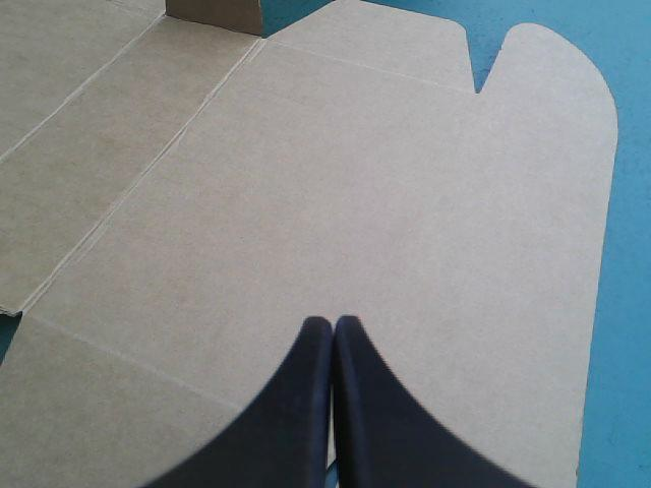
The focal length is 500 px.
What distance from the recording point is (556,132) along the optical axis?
1.200 ft

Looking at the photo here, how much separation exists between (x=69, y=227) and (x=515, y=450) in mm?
267

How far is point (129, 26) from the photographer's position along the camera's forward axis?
0.427 m

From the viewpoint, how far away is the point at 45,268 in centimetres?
28.1

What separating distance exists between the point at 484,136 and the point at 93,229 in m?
0.267

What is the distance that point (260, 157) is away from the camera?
0.341 m

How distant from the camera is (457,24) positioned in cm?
44.6

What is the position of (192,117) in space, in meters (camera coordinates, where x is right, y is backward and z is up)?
(-0.095, -0.363, 0.074)

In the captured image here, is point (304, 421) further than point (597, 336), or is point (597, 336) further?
point (597, 336)

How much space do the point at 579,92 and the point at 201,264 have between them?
315 mm

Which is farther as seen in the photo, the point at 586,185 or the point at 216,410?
the point at 586,185

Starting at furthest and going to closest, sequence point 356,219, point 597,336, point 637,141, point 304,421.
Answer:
point 637,141
point 356,219
point 597,336
point 304,421

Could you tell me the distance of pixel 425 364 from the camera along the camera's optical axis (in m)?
0.257

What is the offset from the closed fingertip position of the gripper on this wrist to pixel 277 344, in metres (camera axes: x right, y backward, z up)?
(-0.026, -0.137, -0.032)

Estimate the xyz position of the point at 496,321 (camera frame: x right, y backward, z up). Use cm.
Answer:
(9.3, -27.3, -5.5)

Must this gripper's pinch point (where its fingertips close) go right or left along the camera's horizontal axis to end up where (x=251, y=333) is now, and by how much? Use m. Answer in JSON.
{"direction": "left", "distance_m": 0.039}

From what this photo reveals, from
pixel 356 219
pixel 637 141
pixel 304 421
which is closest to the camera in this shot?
pixel 304 421

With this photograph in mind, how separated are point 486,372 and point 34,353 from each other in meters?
0.226

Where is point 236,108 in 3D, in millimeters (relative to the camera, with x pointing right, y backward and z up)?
(-65, -370, 83)

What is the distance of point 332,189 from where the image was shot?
32.6cm

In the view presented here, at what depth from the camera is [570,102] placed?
386 millimetres

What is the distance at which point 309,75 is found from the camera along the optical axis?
0.398 metres

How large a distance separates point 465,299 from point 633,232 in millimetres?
122

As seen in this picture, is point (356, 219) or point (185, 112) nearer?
point (356, 219)

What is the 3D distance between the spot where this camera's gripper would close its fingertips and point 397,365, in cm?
14.4

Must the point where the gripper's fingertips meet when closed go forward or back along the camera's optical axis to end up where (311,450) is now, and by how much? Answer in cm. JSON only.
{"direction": "back", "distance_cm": 5.5}

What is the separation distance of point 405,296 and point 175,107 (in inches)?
8.54
